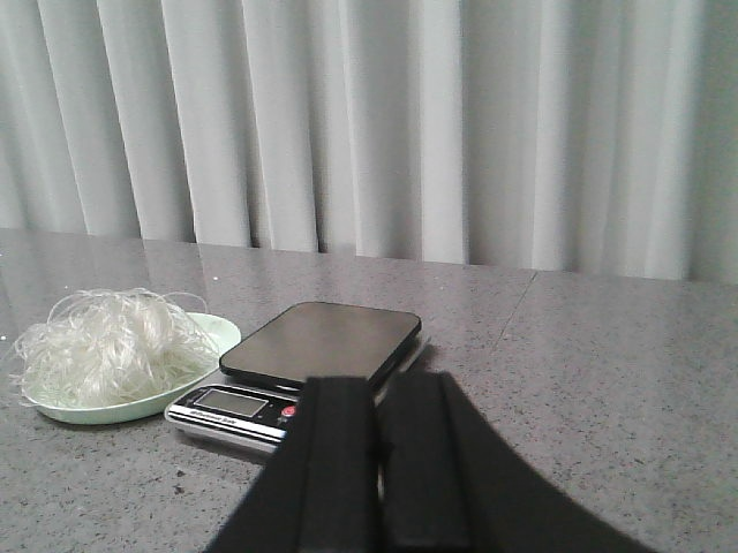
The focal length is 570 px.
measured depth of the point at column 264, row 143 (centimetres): 84.3
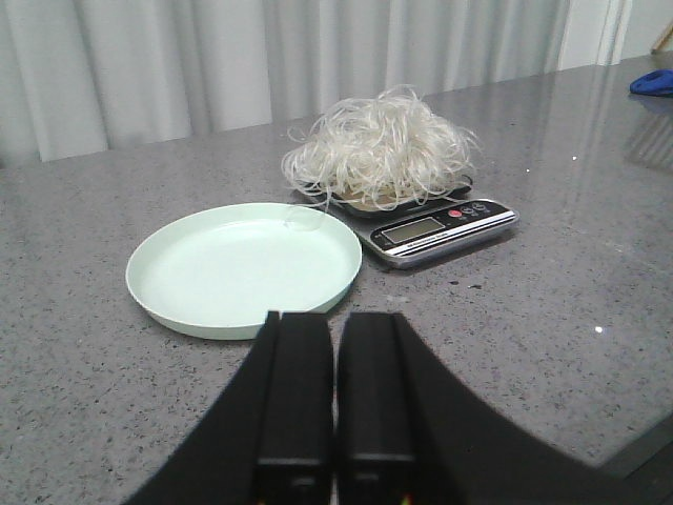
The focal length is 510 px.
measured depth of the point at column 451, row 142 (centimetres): 46.5
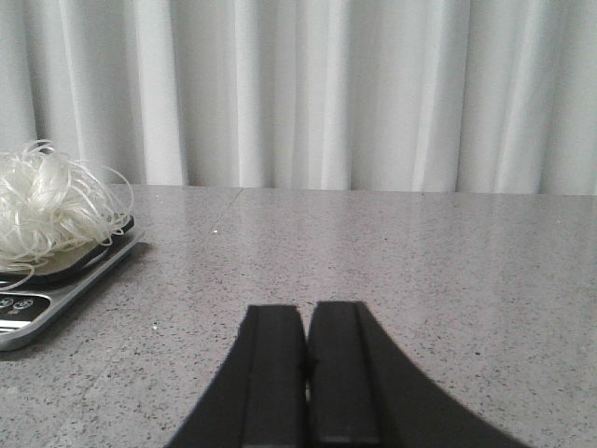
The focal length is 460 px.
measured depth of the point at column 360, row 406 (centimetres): 7.5
